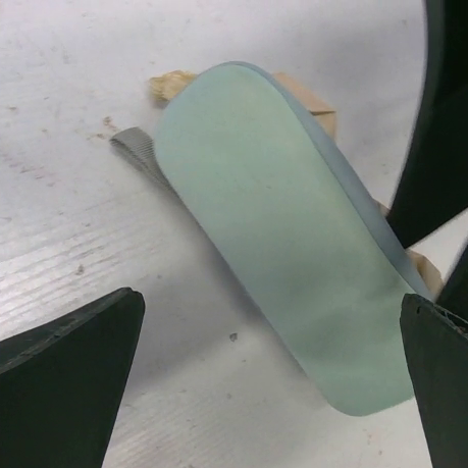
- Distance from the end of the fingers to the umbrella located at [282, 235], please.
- roughly 0.043 m
